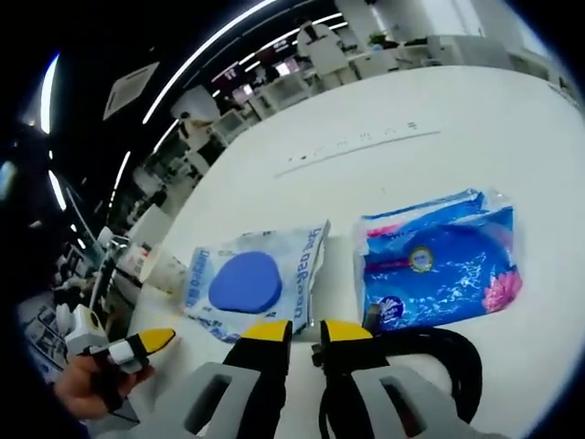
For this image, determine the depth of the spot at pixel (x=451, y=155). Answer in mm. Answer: That's 178 millimetres.
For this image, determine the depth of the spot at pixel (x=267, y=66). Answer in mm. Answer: That's 2070 millimetres.
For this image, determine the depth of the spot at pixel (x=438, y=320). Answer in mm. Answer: That's 99 millimetres.
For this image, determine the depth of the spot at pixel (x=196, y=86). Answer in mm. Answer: That's 3201 millimetres.
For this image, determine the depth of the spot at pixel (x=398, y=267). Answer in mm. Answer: That's 131 millimetres.
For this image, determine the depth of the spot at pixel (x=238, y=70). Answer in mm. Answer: That's 2212 millimetres.
